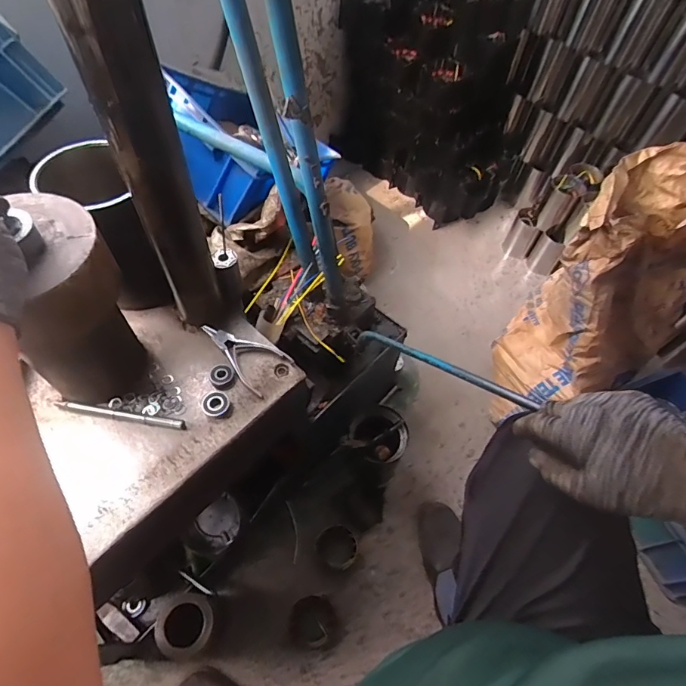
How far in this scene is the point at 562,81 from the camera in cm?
126.3

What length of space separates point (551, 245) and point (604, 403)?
3.283ft

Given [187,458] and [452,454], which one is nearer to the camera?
[187,458]

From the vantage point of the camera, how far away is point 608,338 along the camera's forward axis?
2.613ft

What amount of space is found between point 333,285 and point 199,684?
0.708 m

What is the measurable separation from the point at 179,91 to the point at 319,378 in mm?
568

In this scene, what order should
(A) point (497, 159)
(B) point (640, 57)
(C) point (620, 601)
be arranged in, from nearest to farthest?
(C) point (620, 601) < (B) point (640, 57) < (A) point (497, 159)

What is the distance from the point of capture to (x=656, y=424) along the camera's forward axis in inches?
13.65

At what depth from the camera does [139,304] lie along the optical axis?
0.632 meters

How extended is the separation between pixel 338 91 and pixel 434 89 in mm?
381

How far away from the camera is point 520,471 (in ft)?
1.623

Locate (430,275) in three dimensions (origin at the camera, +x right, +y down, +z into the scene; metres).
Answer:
(0.271, -0.210, 1.338)

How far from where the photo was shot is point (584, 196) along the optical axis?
113.4 centimetres

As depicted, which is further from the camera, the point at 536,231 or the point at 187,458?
the point at 536,231

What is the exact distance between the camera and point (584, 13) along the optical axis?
1160mm

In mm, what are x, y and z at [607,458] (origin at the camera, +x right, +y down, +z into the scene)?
(209, 92, 341)

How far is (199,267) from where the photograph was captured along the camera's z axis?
545mm

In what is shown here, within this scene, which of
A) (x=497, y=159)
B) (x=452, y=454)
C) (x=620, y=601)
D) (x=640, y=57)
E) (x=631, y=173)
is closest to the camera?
(x=620, y=601)

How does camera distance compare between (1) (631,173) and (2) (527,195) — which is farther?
(2) (527,195)

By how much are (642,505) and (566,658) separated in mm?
125

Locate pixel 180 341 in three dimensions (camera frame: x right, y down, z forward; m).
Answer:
(-0.228, -0.003, 0.607)

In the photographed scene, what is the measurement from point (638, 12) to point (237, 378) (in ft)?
4.539

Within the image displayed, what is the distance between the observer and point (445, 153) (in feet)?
4.382
